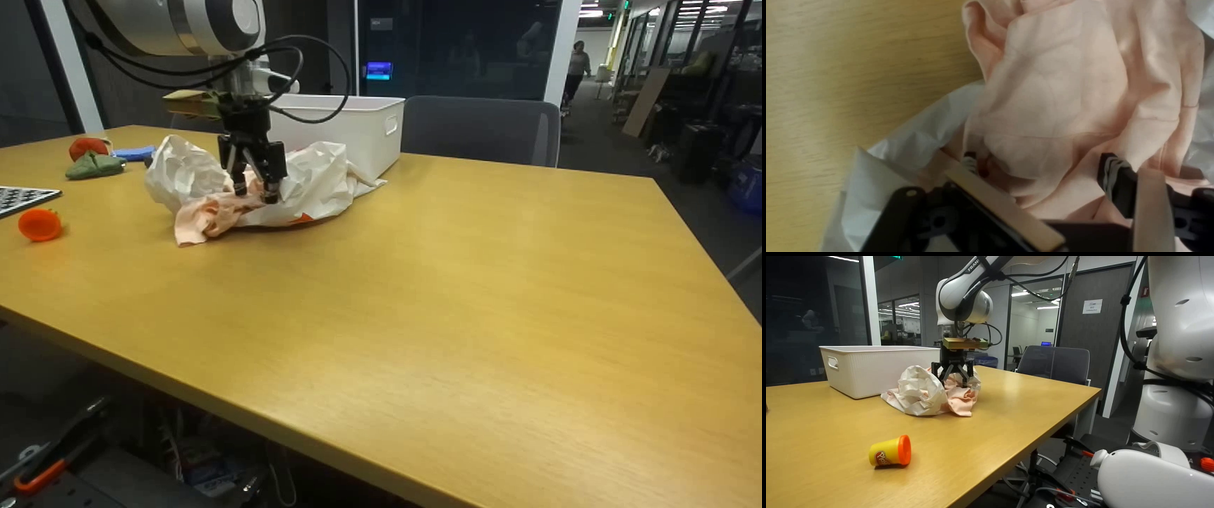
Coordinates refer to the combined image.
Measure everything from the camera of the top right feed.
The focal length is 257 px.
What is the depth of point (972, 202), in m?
0.097
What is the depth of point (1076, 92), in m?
0.156
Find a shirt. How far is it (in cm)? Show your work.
Pixel: (1063, 76)
Edges: (973, 110), (1197, 110)
Apparent size = 1197 - 973 = 224 px
Real size ~ 13.3 cm
Depth = focal length * real size / apparent size = 257 * 13.3 / 224 = 15.3 cm
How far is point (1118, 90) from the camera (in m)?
0.157
